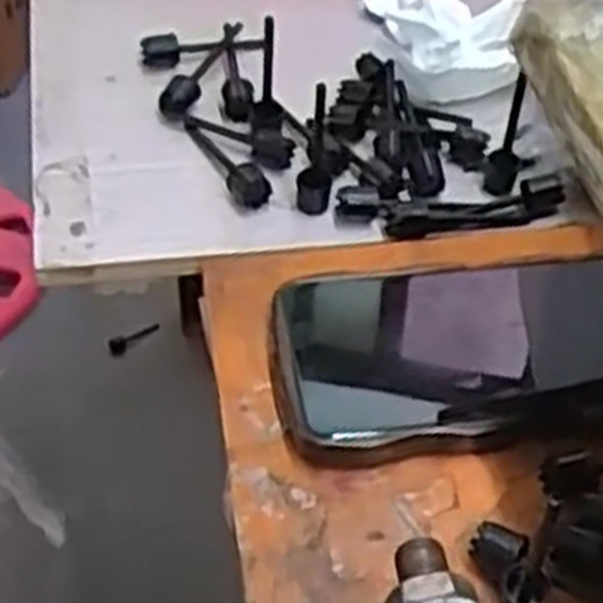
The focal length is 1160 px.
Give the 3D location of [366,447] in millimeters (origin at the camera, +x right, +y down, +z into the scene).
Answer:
(23, 50, 400)

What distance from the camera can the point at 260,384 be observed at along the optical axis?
425 millimetres

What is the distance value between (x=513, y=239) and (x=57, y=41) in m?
0.246

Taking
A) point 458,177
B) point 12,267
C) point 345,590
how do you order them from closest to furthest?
1. point 345,590
2. point 458,177
3. point 12,267

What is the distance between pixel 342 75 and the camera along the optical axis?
20.97 inches

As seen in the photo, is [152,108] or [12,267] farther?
[12,267]

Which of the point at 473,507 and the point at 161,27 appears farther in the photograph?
the point at 161,27

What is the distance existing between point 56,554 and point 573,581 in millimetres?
671

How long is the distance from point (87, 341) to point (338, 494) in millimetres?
982

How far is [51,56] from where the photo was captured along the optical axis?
558mm

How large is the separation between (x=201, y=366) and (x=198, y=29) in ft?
2.649

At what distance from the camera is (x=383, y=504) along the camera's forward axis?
1.294ft

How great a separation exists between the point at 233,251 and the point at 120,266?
45mm

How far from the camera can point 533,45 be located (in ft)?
1.185

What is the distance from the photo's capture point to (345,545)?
38.6 cm

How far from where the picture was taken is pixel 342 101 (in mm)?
520

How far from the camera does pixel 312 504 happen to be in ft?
1.296

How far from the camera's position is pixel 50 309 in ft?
4.427

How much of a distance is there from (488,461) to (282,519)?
7.4 centimetres

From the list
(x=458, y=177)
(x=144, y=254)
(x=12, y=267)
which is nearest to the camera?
(x=144, y=254)

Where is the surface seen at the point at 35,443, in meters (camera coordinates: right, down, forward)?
(-0.293, 0.155, 1.323)

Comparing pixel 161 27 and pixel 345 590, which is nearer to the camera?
pixel 345 590

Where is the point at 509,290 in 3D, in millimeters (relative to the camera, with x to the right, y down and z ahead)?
(101, -5, 561)
